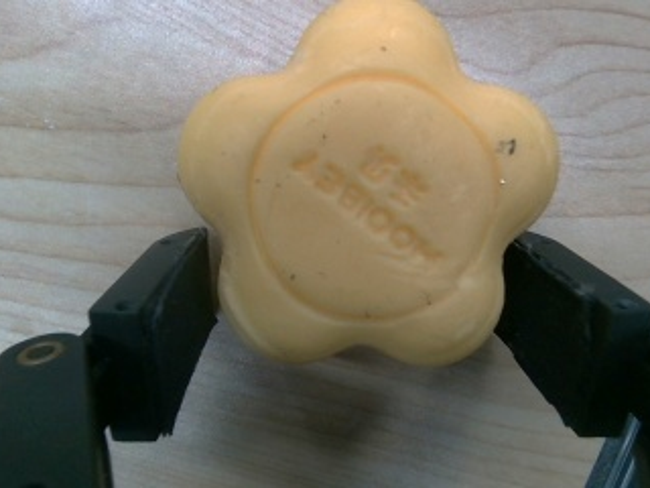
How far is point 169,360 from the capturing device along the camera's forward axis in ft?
0.223

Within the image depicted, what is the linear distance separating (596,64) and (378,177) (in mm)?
74

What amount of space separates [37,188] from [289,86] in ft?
0.239

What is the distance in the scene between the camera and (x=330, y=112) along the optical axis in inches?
2.40

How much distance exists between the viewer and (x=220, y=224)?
0.067 m

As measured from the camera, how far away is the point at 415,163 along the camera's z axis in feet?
0.202

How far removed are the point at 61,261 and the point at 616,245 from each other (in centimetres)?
13.4

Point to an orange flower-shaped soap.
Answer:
(368, 184)

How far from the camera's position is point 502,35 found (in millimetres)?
99

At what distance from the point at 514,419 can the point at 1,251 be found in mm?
133

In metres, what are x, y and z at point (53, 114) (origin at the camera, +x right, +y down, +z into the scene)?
(-0.061, -0.029, 0.099)

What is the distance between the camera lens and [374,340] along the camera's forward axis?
0.223 ft

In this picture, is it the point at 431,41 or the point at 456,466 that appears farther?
the point at 456,466

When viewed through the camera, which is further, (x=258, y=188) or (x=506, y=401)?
(x=506, y=401)

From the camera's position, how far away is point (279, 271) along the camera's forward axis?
6.5 centimetres

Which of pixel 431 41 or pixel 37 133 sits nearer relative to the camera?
pixel 431 41

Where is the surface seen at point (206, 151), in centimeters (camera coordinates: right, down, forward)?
(-1.7, -1.3, 6.4)

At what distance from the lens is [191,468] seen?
11.3 centimetres
